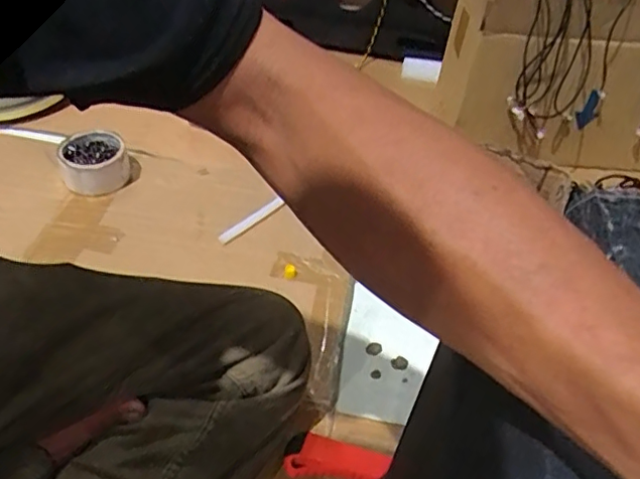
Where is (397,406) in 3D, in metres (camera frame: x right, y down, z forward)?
(0.080, 0.173, 0.598)

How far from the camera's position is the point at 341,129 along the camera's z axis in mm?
235

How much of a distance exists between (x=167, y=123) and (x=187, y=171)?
12.1 centimetres

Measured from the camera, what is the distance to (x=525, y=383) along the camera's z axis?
195mm

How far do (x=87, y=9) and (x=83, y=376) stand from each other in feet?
0.98

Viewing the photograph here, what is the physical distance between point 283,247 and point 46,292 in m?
0.32

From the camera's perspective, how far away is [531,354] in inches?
7.36

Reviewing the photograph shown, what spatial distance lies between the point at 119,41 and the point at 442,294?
161 mm

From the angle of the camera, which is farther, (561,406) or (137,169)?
(137,169)

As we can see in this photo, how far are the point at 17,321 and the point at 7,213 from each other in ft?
1.24

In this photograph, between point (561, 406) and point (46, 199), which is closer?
point (561, 406)

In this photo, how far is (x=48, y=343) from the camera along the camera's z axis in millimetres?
446

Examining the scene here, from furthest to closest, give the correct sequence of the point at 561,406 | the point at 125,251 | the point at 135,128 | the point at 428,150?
the point at 135,128 → the point at 125,251 → the point at 428,150 → the point at 561,406

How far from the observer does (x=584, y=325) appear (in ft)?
0.58

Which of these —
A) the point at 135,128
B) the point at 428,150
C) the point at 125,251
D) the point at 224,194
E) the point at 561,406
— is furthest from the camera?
the point at 135,128

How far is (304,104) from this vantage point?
0.799ft

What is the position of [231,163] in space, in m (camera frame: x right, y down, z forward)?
(-0.132, -0.113, 0.860)

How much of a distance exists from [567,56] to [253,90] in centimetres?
70.6

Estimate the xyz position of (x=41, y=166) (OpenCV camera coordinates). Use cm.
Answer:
(-39.5, -10.4, 81.9)

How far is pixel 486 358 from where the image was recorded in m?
0.21

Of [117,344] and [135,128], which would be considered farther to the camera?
[135,128]

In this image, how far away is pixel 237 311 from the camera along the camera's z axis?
1.704 ft

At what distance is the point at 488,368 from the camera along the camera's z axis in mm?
211
